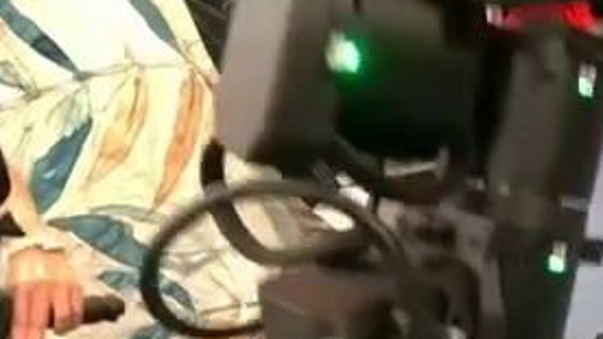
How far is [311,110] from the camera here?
0.192m

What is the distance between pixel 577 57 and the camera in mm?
213

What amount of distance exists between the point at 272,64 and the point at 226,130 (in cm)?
2.9

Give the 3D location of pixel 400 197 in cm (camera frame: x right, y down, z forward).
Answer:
(3.0, 0.9, 21.5)

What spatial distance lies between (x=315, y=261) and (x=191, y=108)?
1.779m

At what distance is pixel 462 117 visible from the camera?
0.211m

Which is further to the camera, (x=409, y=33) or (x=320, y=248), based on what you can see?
(x=320, y=248)

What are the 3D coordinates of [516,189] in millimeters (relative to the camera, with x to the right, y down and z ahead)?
(65, 6, 210)

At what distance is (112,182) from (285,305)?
1.737 meters

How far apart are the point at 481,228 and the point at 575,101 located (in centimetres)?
4.8

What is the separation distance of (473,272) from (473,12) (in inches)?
3.03

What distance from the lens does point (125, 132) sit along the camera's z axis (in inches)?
74.69

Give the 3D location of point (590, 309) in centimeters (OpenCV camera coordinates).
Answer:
(15.8, 7.6, 36.7)

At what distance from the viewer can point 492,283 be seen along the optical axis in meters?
0.205

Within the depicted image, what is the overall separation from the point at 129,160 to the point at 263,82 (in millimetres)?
1759

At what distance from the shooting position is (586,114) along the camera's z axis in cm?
21.3

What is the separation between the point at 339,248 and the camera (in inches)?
8.72

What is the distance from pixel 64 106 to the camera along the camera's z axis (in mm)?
1835

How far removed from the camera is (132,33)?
190.1cm
